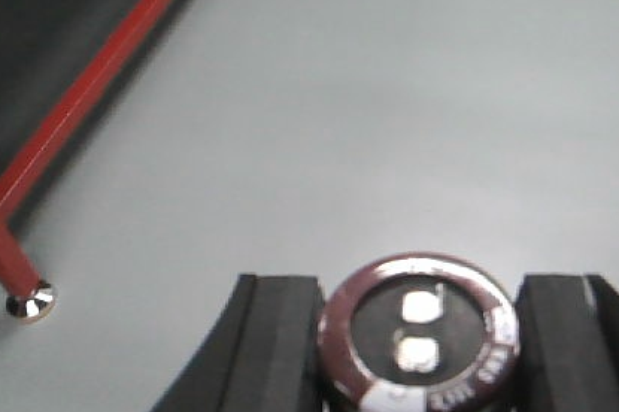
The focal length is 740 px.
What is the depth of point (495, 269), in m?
1.364
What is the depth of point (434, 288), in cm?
13.2
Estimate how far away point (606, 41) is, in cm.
179.6
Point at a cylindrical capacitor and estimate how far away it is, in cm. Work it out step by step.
Pixel: (416, 356)
Edge pixels: (327, 382), (510, 382)
Size in pixels = 510 − 327 = 183 px
Real size ≈ 2.8 cm
Distance = focal length × real size ÷ size in pixels = 740 × 2.8 ÷ 183 = 11.3 cm
